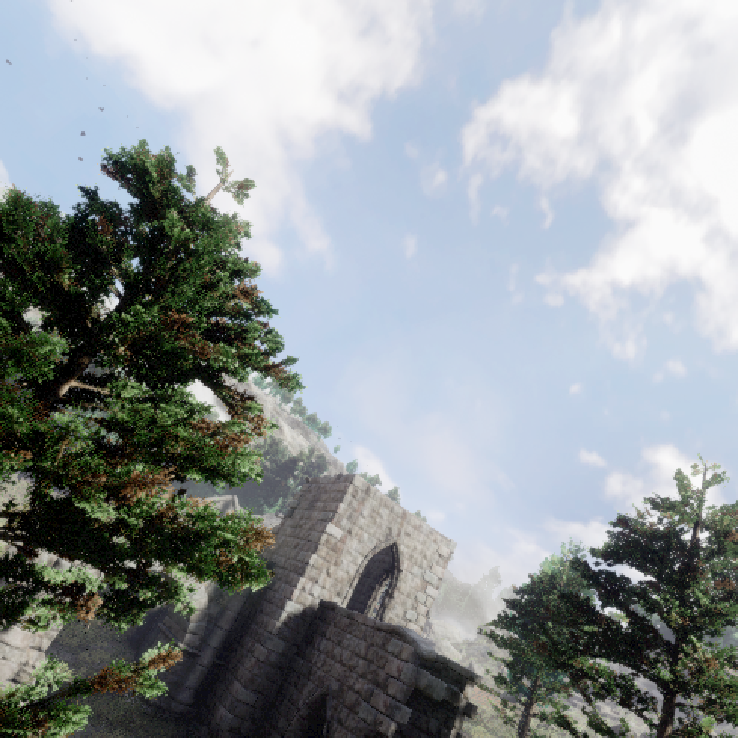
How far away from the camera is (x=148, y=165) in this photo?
6.17 metres

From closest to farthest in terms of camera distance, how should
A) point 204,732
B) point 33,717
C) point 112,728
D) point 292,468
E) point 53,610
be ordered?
point 33,717, point 53,610, point 112,728, point 204,732, point 292,468

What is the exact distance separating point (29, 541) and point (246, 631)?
46.1ft

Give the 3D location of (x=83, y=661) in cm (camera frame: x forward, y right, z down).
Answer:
(1861, -1093, 1144)

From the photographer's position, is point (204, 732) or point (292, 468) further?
point (292, 468)

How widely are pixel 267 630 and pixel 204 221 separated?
48.3 ft

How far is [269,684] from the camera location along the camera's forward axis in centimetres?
1532

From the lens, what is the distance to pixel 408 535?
1930 cm

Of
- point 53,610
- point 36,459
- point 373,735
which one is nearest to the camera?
point 36,459

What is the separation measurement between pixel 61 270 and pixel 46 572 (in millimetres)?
4308

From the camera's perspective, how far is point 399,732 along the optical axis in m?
14.4

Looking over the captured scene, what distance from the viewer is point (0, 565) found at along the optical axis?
6239 millimetres

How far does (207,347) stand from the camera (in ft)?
17.0

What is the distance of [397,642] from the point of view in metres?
12.5

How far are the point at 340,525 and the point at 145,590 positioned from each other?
471 inches

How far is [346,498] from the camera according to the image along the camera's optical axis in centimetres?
1822

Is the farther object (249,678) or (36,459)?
(249,678)

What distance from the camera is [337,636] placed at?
14.8 meters

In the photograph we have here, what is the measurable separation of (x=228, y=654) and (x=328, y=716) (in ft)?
19.8

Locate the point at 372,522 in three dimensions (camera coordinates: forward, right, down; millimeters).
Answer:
(18556, 184, 6186)

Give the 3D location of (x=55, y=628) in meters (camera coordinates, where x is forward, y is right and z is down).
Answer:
(14.82, -9.47, 8.01)

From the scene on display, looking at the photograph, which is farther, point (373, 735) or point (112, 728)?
point (112, 728)

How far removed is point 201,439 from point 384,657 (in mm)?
9806
